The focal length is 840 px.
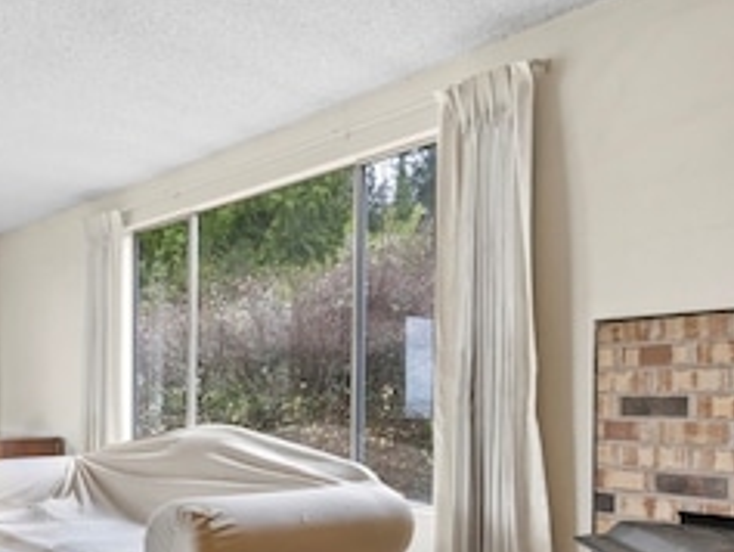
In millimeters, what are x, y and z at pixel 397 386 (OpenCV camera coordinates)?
(97, 455, 3538)

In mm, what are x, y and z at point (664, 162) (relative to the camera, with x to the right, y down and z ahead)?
(793, -297, 2826)

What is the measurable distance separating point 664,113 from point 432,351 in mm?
1106

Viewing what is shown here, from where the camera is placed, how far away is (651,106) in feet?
9.43

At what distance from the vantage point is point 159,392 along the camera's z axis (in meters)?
4.64

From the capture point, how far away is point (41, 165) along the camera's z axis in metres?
4.50

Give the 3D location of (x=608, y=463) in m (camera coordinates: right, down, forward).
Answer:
(0.69, 0.59, 2.81)

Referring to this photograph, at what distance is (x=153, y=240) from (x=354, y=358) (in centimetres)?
171

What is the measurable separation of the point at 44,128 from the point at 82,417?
6.19 feet

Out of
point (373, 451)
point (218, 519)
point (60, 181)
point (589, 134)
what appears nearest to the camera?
point (218, 519)

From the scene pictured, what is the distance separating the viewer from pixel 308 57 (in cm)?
330

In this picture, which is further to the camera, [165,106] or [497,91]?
[165,106]

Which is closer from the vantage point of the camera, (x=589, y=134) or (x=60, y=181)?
(x=589, y=134)

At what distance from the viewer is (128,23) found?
3.01 m

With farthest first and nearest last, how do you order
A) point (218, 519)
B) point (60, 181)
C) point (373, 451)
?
point (60, 181) > point (373, 451) > point (218, 519)

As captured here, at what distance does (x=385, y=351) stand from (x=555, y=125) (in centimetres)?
107

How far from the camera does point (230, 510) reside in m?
2.52

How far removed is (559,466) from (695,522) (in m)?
0.59

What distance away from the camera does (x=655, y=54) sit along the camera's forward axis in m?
2.89

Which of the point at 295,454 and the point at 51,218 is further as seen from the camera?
the point at 51,218

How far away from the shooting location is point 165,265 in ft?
15.5

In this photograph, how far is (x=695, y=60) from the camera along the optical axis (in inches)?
111

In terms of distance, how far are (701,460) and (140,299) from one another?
3.17 m
